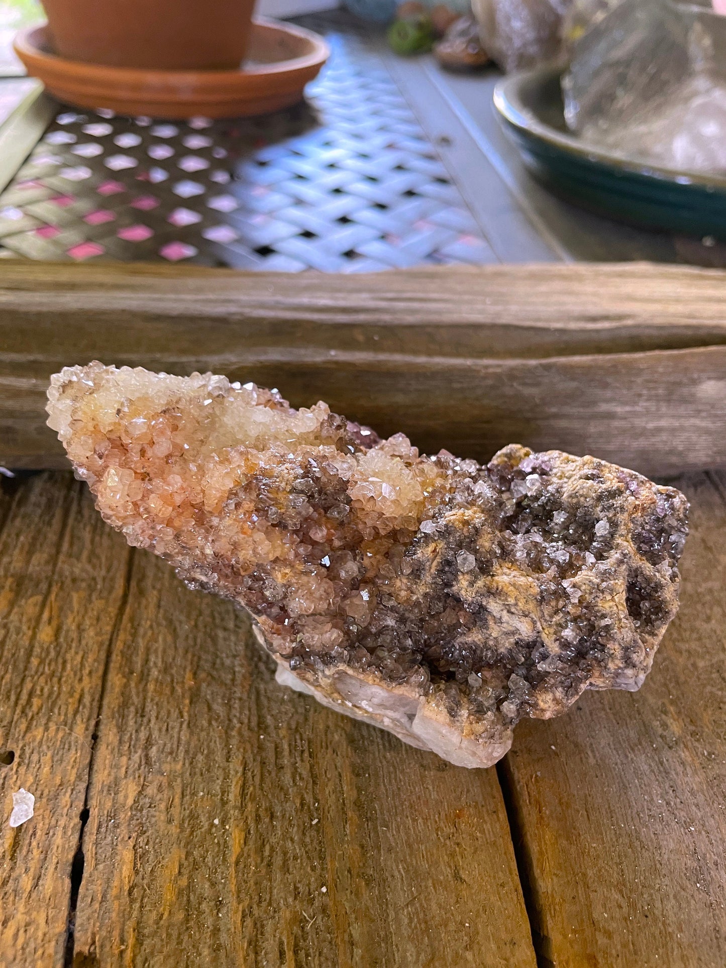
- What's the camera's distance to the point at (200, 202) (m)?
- 0.471m.
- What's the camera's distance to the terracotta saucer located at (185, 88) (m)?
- 0.518m.
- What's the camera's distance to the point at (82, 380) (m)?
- 0.266m.
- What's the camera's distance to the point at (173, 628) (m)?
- 0.333m.
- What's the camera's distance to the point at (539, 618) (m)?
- 0.259m.
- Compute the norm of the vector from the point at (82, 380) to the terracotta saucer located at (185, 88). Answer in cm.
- 31.6cm.
